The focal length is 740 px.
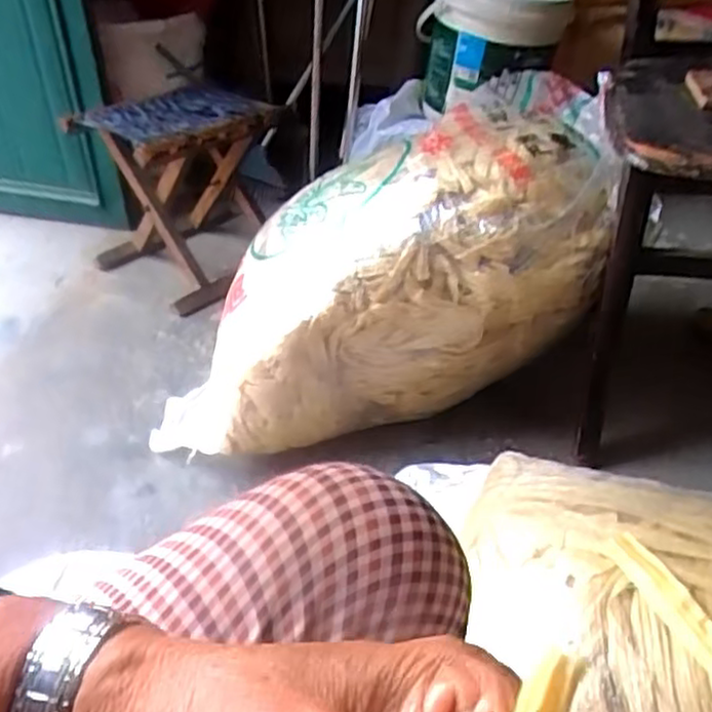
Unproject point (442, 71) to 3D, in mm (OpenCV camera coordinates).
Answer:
(182, -599, 1566)

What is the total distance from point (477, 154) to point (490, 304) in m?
0.18

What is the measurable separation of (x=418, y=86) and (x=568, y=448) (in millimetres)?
1033

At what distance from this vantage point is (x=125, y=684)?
18.7cm

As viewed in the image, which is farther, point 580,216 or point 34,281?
point 34,281

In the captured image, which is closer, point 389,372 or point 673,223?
point 389,372

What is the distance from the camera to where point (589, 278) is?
83.9 cm

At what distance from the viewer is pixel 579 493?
66.2cm

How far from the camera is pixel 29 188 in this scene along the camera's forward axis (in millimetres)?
1580

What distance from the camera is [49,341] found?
1265 millimetres

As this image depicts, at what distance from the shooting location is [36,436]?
3.418ft

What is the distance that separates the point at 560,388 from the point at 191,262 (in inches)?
29.00

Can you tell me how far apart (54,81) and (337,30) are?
2.556 ft

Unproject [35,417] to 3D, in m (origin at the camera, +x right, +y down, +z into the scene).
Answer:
(-0.460, 0.088, 1.069)

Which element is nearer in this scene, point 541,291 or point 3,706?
point 3,706

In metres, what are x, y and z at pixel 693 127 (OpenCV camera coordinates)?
(0.350, -0.237, 0.773)

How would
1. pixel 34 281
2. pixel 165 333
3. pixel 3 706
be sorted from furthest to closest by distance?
pixel 34 281
pixel 165 333
pixel 3 706

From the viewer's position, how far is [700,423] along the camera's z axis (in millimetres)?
1070

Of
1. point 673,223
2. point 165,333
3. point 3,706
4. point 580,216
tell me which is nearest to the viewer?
point 3,706

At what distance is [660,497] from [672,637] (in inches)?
6.98

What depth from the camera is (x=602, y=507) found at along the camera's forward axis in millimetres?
623

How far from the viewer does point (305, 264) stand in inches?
37.59

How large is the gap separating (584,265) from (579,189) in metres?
0.09
